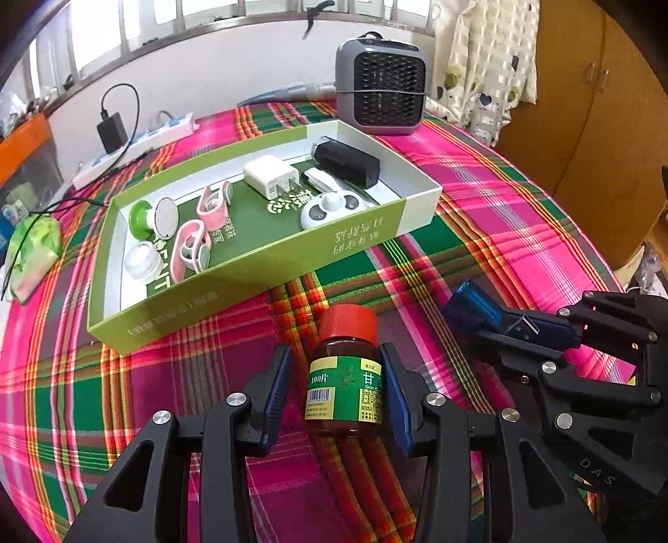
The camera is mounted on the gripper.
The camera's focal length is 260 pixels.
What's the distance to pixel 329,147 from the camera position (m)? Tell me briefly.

The distance from the camera to pixel 329,147 is 0.205 meters.

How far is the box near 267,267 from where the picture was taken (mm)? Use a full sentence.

The box near 267,267 lies at roughly 131 millimeters from the camera.

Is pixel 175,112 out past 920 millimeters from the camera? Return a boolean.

False

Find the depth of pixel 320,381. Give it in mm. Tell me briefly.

Looking through the camera, pixel 320,381 is about 93 millimeters away.

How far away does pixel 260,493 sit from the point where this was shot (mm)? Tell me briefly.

From the lens, pixel 260,493 is about 85 millimeters away.

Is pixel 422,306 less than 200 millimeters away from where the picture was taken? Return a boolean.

True

